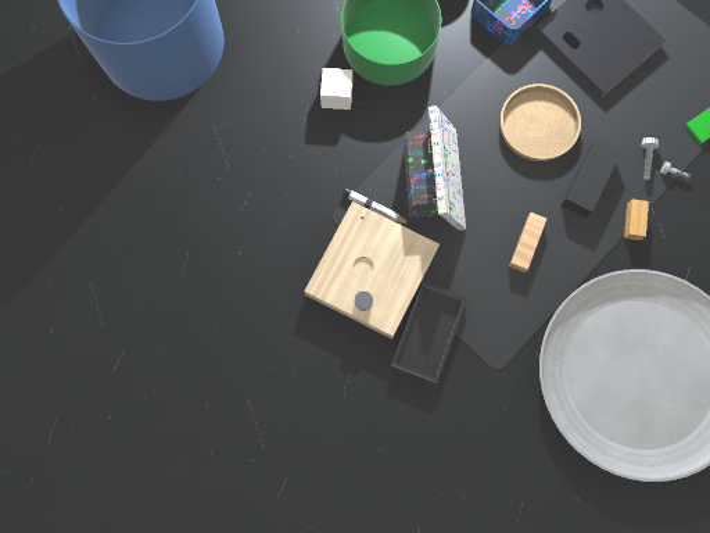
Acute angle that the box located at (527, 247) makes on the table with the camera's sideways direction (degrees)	67
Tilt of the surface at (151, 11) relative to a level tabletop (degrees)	0
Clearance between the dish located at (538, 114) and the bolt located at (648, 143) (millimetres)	75
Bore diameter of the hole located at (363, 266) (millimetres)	23
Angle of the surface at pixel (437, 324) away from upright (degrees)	90
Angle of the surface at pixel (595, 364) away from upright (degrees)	90
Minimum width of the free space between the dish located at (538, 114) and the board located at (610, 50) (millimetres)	34
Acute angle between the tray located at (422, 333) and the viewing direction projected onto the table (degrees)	23
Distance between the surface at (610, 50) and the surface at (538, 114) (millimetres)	119
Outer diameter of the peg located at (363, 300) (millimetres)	20
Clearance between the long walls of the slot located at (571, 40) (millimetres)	14
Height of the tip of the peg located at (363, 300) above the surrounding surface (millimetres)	11
